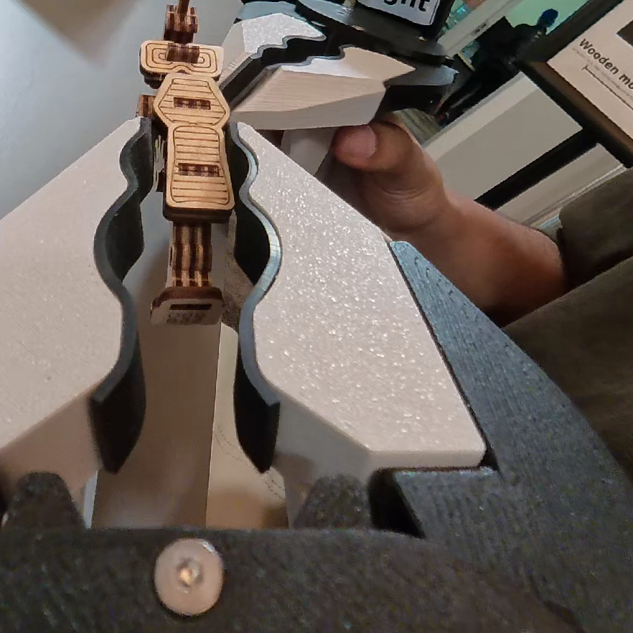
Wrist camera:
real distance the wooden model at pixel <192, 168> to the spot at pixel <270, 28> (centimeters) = 11.1
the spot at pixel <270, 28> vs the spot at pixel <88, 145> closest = spot at pixel <270, 28>
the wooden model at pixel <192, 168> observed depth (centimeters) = 12.3
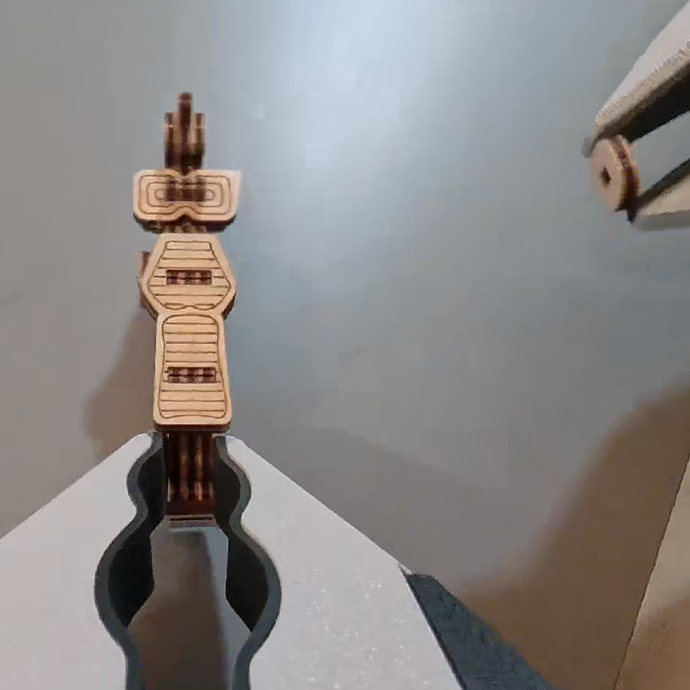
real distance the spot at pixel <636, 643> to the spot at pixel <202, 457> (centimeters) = 17.7
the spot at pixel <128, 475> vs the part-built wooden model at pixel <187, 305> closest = spot at pixel <128, 475>
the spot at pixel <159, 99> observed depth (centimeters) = 21.6
